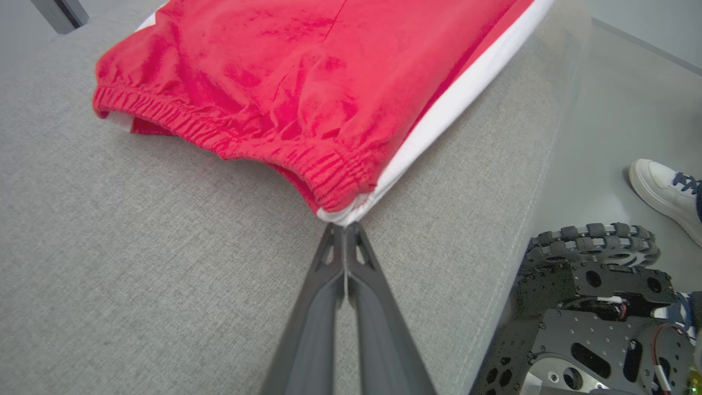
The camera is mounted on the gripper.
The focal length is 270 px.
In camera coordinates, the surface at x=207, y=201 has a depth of 17 cm.
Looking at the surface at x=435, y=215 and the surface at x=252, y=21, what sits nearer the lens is the surface at x=435, y=215.
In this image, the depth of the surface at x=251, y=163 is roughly 18 cm.
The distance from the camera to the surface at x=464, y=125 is 22 cm.
